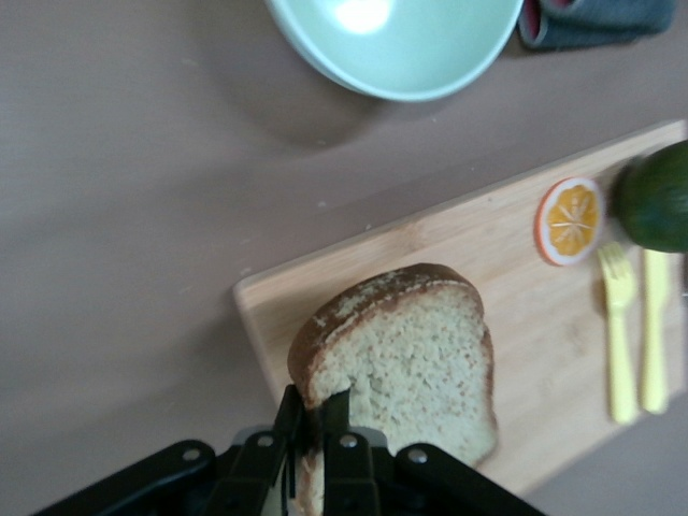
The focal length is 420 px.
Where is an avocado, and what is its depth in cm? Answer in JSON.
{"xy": [656, 198], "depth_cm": 24.5}
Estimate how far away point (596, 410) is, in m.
0.331
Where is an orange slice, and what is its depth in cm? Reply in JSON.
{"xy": [570, 220], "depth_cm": 27.0}
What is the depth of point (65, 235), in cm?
19.1
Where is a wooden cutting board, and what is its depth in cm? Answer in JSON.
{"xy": [516, 312], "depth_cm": 27.7}
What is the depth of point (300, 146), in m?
0.219
